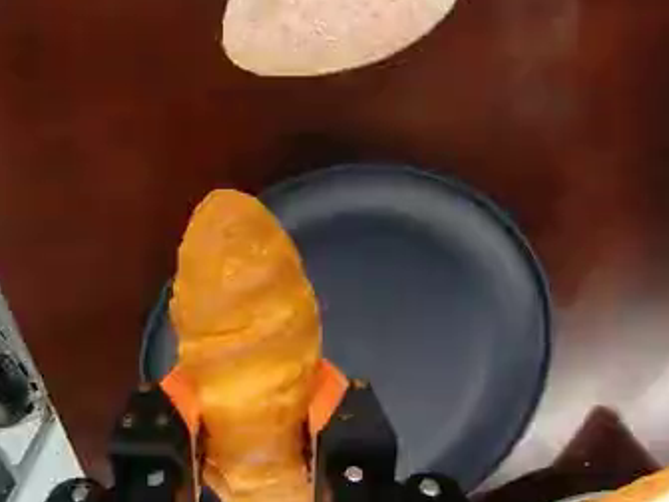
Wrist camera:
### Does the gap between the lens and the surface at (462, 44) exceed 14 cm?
yes

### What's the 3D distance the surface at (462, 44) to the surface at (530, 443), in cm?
about 27.1 cm

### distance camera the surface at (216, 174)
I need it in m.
about 0.256 m

